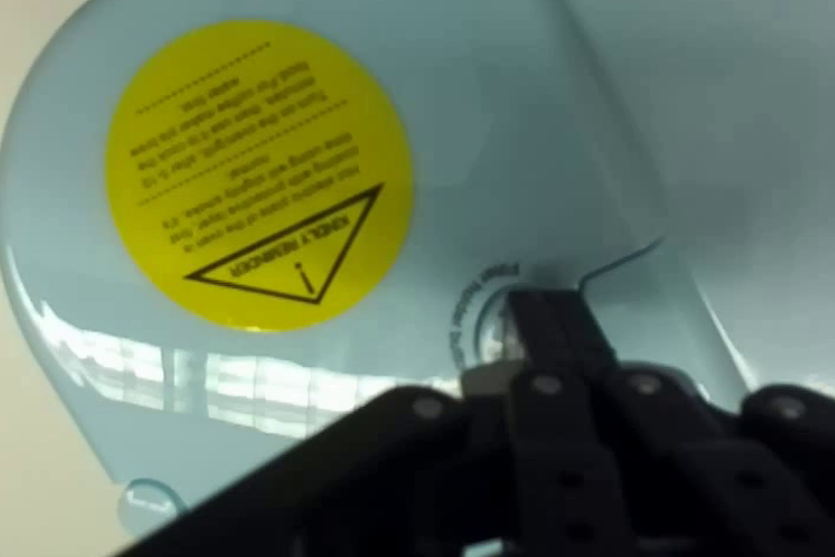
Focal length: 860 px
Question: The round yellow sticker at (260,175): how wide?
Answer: 6.7 cm

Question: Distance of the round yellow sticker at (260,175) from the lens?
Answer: 18.1 cm

